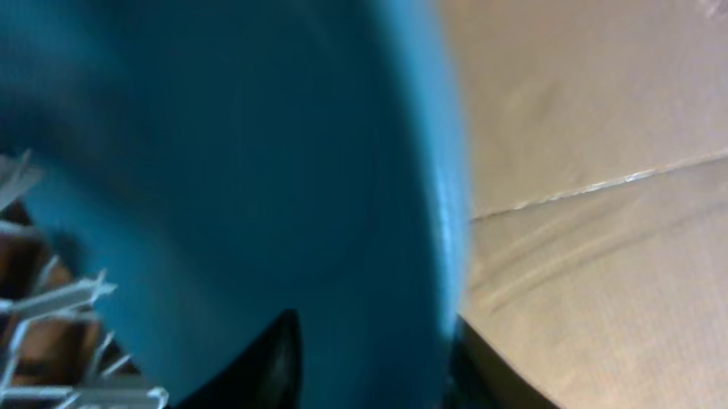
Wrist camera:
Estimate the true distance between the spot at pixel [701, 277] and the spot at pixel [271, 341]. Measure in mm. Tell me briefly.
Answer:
roughly 375 mm
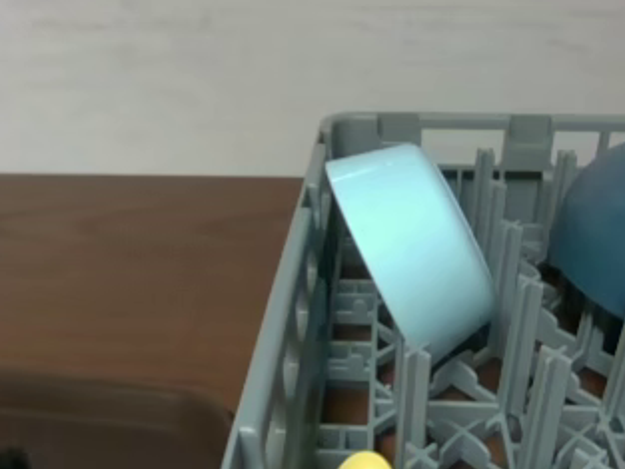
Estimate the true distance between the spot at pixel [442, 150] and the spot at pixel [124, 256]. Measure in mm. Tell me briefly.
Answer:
roughly 258 mm
